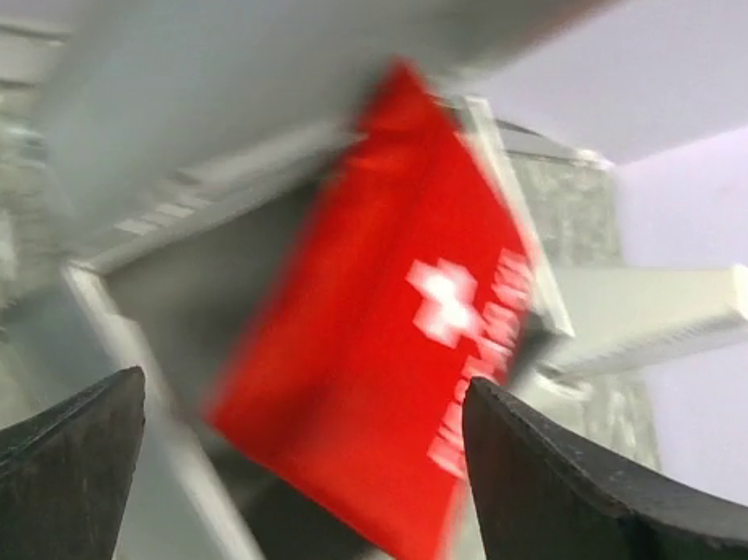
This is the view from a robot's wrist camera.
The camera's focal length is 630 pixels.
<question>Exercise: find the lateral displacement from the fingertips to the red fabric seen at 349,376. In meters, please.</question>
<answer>Right by 0.013 meters</answer>
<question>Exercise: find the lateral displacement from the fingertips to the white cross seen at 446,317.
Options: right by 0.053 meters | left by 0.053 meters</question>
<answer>right by 0.053 meters</answer>
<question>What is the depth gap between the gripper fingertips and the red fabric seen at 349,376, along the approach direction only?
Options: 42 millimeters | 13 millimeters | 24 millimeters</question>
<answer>42 millimeters</answer>
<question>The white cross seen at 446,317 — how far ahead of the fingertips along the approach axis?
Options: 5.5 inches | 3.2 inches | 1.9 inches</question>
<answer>3.2 inches</answer>
